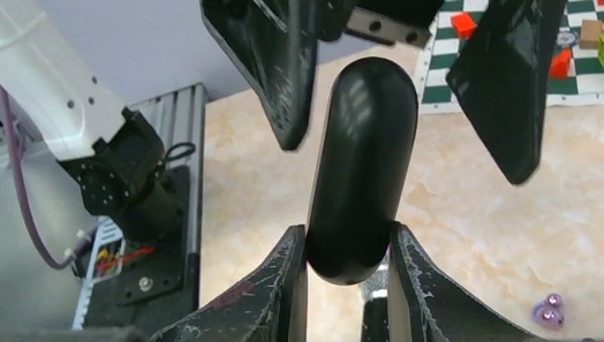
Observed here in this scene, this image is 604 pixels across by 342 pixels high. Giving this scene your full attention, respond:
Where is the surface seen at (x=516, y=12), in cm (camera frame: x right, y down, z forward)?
(8.6, -6.4, 19.0)

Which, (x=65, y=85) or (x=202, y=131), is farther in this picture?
(x=202, y=131)

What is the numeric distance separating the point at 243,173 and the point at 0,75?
0.276 metres

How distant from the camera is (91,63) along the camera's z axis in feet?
2.603

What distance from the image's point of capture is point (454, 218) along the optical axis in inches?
18.76

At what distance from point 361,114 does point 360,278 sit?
4.7 cm

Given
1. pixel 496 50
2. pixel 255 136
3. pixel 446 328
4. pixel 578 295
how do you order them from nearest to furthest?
pixel 446 328 < pixel 496 50 < pixel 578 295 < pixel 255 136

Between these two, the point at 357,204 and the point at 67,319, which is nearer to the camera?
the point at 357,204

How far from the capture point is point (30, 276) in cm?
61.2

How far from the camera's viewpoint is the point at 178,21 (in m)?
0.769

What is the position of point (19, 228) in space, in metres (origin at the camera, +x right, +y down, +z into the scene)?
(-0.362, 0.074, 0.692)

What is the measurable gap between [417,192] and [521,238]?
12.0 cm

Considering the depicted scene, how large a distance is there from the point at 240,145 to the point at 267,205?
13.2 centimetres

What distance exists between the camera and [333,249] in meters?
0.133

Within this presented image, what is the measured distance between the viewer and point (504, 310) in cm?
39.4

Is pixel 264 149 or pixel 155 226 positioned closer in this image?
pixel 155 226

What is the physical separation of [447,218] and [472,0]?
0.441 m

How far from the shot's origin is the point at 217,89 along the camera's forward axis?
0.848 m

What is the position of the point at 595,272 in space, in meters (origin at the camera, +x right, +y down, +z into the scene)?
(0.245, 0.085, 0.388)

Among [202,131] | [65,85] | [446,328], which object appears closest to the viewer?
[446,328]

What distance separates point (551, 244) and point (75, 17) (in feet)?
2.267

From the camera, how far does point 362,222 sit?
129 mm

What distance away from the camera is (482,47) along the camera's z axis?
0.677 feet
